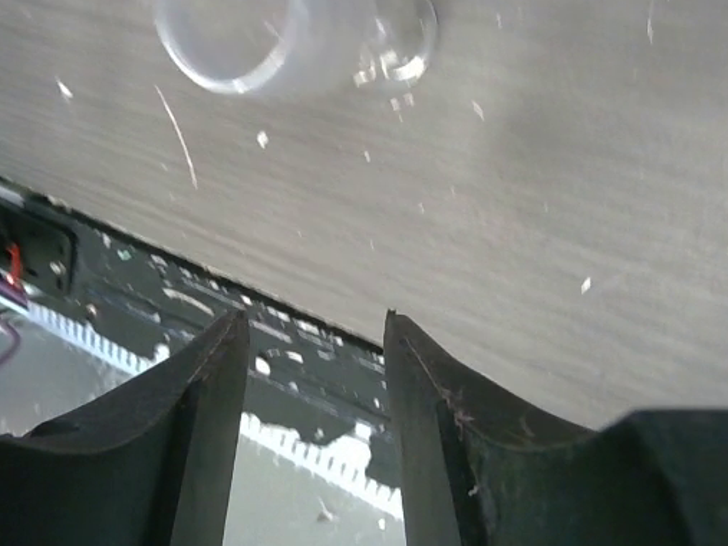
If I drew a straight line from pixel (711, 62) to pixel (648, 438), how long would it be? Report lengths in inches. 13
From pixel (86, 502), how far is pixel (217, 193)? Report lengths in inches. 15
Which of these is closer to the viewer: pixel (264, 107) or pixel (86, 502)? pixel (86, 502)
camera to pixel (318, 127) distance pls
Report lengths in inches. 15
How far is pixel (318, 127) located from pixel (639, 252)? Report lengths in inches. 8
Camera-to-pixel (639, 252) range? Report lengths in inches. 13
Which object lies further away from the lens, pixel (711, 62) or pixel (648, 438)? pixel (711, 62)
